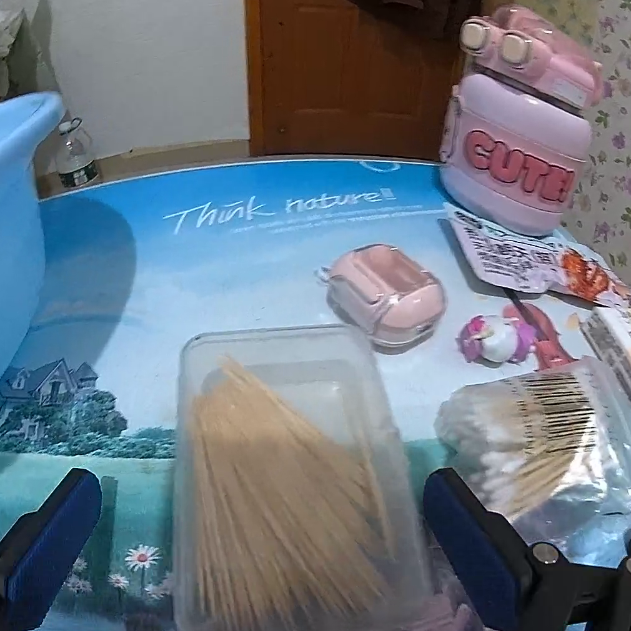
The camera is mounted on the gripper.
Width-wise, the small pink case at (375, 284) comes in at 2 in.
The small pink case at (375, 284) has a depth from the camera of 6 in.
